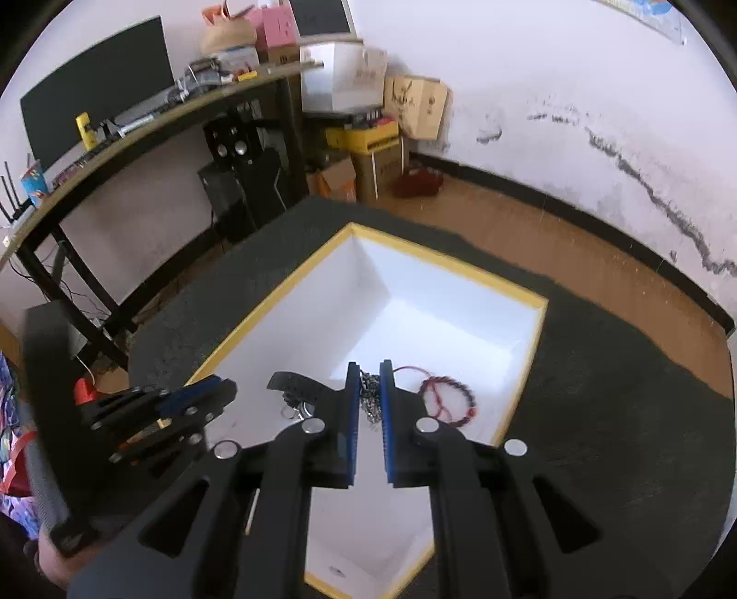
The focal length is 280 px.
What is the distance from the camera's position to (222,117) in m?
0.799

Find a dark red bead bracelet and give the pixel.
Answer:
(454, 396)

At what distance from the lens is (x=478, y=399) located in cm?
29.1

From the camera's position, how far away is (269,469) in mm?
60

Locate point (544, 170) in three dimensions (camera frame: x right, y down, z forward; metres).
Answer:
(0.897, -0.674, 1.133)

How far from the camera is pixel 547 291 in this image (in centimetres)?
38.2

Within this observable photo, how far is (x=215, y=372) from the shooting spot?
23.9 cm

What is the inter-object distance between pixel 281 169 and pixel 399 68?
0.953 metres

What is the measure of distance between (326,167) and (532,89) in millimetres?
1059

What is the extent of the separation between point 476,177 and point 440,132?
331 millimetres

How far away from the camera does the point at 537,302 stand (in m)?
0.241

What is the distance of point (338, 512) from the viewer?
0.226 metres

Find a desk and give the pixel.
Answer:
(138,134)

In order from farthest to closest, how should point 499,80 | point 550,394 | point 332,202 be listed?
point 499,80
point 332,202
point 550,394

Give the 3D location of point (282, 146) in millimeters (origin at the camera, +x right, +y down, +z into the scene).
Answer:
(-345, -616, 963)

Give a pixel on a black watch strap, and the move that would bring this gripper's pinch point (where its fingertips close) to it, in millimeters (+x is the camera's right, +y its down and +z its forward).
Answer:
(300,385), offset (-67, 43, 128)

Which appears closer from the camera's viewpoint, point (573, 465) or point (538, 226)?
point (573, 465)

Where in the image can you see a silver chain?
(371, 401)

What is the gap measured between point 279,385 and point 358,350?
0.375 ft

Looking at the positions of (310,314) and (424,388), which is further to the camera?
(310,314)

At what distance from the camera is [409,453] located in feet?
0.238
